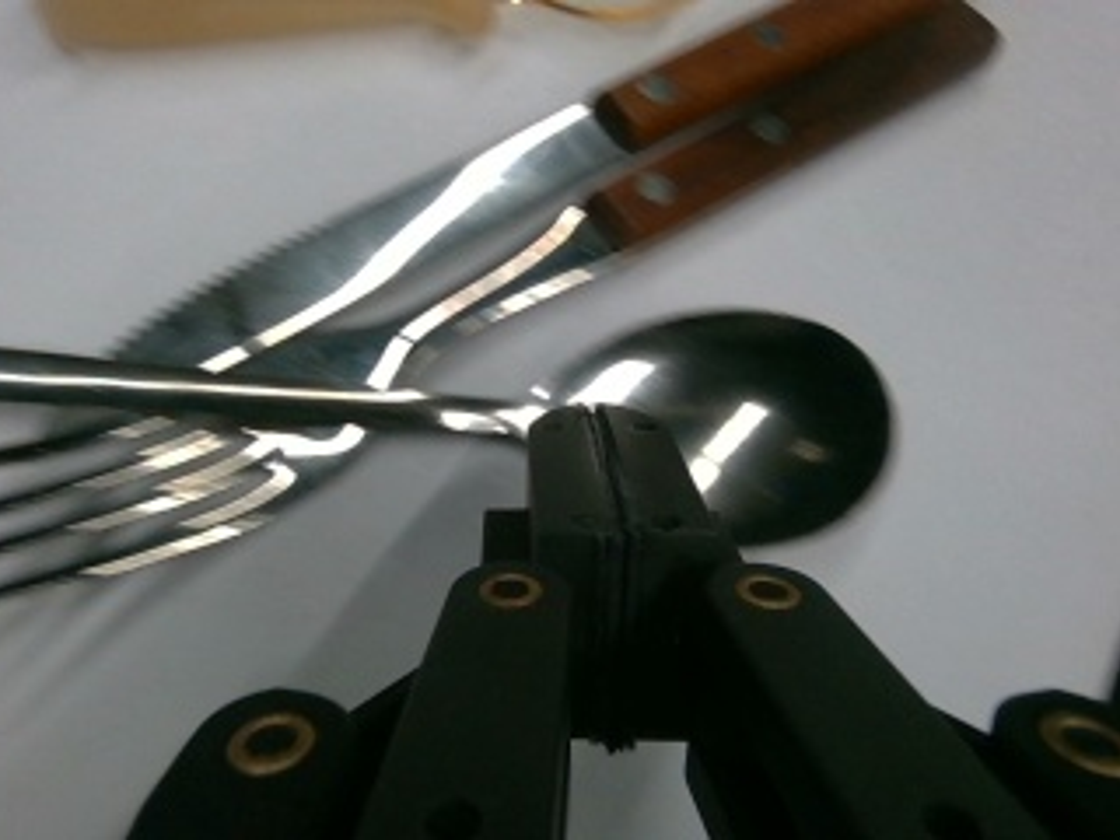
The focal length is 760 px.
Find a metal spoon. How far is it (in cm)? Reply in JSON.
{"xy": [754, 379], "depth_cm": 11.0}
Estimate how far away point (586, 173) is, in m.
0.14
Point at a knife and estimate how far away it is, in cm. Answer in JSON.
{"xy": [446, 218], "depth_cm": 12.9}
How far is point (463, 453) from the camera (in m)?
0.12
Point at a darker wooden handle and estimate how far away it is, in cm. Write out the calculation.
Location: (873, 82)
Endpoints: (778, 95), (811, 157)
Span in pixels = sqrt((811 - 778)^2 + (157 - 95)^2) = 70 px
True span ≈ 1.3 cm
Depth = focal length * true span / span in pixels = 760 * 1.3 / 70 = 14.1 cm
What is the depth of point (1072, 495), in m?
0.13
